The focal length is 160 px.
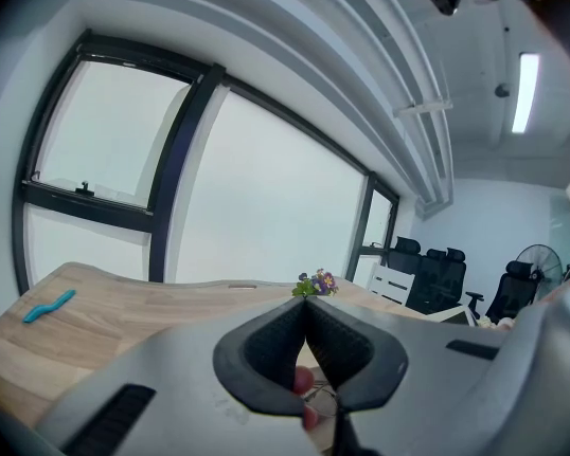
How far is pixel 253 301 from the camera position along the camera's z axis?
0.549 m

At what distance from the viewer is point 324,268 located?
1478 mm

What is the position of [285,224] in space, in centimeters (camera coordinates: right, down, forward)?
(0.3, -2.3, 115.9)

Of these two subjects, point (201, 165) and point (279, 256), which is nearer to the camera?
point (201, 165)

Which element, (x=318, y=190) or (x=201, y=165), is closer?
(x=201, y=165)

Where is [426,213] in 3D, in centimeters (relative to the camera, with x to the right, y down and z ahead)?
(262.3, -25.3, 232.6)

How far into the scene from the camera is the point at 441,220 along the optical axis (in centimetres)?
210.6

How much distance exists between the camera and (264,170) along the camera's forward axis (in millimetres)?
999

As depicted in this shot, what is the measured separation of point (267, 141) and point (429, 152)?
149.4 centimetres

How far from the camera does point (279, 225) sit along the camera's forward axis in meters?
1.132

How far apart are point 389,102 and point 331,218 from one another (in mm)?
1033

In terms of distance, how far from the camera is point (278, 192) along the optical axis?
3.542 ft

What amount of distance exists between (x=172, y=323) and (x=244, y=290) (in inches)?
12.03

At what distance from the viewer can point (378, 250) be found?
73.87 inches

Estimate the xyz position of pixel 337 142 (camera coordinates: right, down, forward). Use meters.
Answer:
(0.436, -0.729, 1.200)

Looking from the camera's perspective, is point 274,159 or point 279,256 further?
point 279,256

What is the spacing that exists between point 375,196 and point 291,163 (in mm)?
1221

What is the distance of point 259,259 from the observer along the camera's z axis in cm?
109.9

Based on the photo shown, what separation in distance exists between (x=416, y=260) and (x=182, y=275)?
2.126m

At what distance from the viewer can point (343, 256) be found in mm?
1609

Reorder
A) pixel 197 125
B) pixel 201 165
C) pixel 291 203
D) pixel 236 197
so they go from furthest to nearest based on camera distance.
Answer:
1. pixel 291 203
2. pixel 236 197
3. pixel 201 165
4. pixel 197 125

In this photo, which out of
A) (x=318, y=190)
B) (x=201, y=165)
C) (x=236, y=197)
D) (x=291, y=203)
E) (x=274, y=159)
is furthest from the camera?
(x=318, y=190)

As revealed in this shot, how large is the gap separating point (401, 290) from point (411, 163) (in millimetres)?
1411
